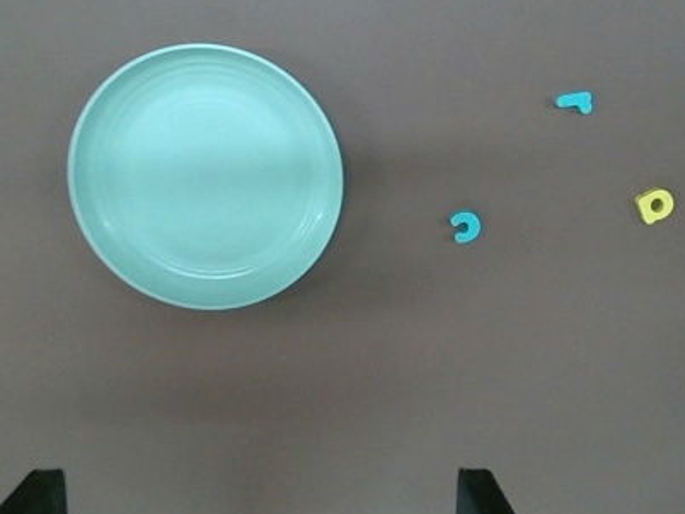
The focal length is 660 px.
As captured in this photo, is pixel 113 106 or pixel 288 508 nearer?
pixel 113 106

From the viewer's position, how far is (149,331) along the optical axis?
1.760 feet

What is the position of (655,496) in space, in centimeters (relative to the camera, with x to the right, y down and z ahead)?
(28.5, 21.8, 62.4)

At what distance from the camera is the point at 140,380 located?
21.70 inches

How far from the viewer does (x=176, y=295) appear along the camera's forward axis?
0.50 metres

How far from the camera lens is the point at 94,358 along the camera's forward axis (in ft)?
1.78

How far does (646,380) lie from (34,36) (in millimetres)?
561

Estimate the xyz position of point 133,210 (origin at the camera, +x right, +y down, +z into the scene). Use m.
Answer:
(-0.159, -0.036, 0.493)

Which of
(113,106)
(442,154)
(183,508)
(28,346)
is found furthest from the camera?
(183,508)

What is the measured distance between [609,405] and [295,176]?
1.115 ft

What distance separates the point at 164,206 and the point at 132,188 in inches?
1.09

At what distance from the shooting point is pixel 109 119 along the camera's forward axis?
1.523 feet

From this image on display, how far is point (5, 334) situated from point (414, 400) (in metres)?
0.35

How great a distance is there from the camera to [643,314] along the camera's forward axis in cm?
55.9

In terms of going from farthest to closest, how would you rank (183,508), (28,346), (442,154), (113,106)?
(183,508)
(28,346)
(442,154)
(113,106)

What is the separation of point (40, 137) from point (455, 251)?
330 millimetres

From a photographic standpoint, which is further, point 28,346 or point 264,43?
point 28,346

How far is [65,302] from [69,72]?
183 millimetres

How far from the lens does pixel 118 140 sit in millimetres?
473

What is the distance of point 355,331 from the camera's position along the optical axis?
54.8 cm

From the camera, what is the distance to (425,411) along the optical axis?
578 mm

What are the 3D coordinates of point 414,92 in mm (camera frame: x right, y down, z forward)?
(53, -121, 485)

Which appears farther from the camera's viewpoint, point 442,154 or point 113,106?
point 442,154
